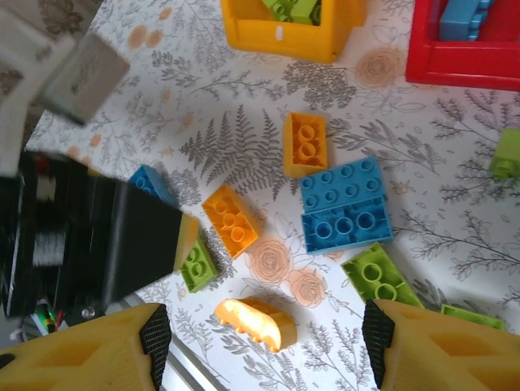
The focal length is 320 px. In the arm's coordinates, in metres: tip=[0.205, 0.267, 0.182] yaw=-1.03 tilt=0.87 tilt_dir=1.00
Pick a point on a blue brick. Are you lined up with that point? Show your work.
Blue brick: at (149, 179)
Where the gripper would land if lowered straight down: (369, 303)
Gap right in the picture: about -0.217 m
Gap up in the picture: about 0.132 m
Picture right, in the arm's axes = (cos(yaw), sin(yaw)) = (cos(-1.03), sin(-1.03)) = (0.515, -0.857)
Picture up, in the arm's axes = (-sin(yaw), cos(yaw)) = (0.857, 0.515)
Move = gap right * picture right + gap up * picture up = -0.217 * (0.515, -0.857) + 0.132 * (0.857, 0.515) = (0.001, 0.254) m
Target = tip + move = (0.205, 0.267) + (0.001, 0.254) = (0.206, 0.521) m
Length of the move = sqrt(0.001^2 + 0.254^2) = 0.254 m
Lined up (within 0.02 m)? 0.254 >= 0.02, so no
